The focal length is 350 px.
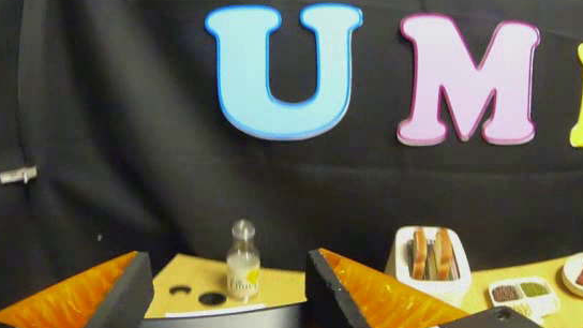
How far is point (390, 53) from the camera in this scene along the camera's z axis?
67.3 cm

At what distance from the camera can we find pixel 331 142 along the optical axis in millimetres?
726

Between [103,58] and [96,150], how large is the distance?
0.854 ft

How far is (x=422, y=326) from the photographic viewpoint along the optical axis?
0.309ft

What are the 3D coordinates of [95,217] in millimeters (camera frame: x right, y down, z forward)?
(-501, 178, 787)

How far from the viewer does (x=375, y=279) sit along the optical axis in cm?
13.3

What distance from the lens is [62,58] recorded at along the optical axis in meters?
0.670

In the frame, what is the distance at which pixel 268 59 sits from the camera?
686mm

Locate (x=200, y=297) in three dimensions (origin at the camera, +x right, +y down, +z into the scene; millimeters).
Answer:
(-168, 315, 633)

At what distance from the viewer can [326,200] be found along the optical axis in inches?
29.87

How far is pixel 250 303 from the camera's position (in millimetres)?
629

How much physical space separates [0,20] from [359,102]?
2.903ft

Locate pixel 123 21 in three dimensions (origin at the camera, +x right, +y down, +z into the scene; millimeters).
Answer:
(-382, -368, 656)

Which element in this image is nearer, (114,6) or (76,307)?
(76,307)

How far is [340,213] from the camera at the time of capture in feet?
2.510

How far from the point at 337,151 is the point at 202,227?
1.221ft

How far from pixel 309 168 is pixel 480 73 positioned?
1.521 ft

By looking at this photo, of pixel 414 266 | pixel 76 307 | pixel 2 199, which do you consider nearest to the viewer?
pixel 76 307

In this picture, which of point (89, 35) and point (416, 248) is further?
point (89, 35)

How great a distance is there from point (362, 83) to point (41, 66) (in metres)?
0.781

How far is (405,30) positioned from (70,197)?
938 millimetres

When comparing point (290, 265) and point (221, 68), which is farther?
point (290, 265)

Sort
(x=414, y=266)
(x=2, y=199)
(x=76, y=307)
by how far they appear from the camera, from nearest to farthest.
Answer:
1. (x=76, y=307)
2. (x=414, y=266)
3. (x=2, y=199)
